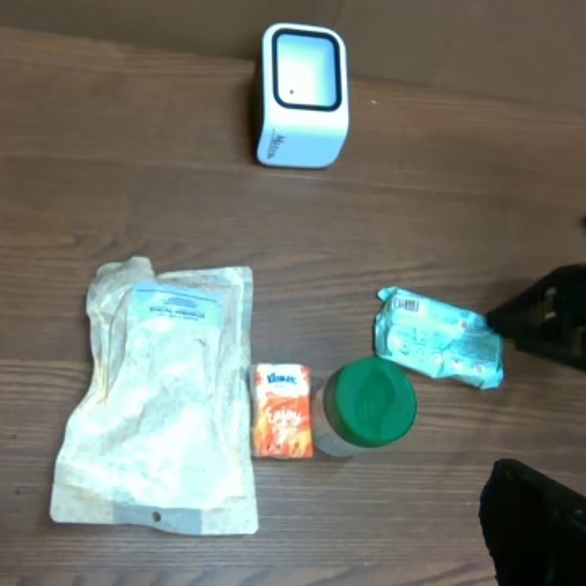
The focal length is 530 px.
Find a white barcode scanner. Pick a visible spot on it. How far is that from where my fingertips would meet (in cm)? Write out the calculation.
Where the fingertips would meet: pixel (224, 481), depth ~ 9.5 cm
White barcode scanner: pixel (301, 72), depth ~ 52.7 cm
Forward = object depth - fingertip depth = 52.7 - 9.5 = 43.2 cm
Right of the fingertips ~ 7.3 cm
Down from the fingertips ~ -25.6 cm
Total distance = sqrt(forward**2 + right**2 + down**2) = sqrt(43.2**2 + 7.3**2 + (-25.6)**2) = 50.7 cm
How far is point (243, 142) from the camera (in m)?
0.574
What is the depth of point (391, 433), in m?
0.389
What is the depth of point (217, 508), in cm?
41.0
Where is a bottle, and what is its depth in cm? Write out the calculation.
Location: (363, 406)
Edge pixels: (313, 420), (413, 390)
Apparent span = sqrt((413 - 313)**2 + (420 - 390)**2) = 104 px
Physical span ~ 8.0 cm
Distance from the camera = focal length * physical span / apparent span = 530 * 8.0 / 104 = 40.8 cm
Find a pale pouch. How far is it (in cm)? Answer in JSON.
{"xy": [153, 469], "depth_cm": 40.3}
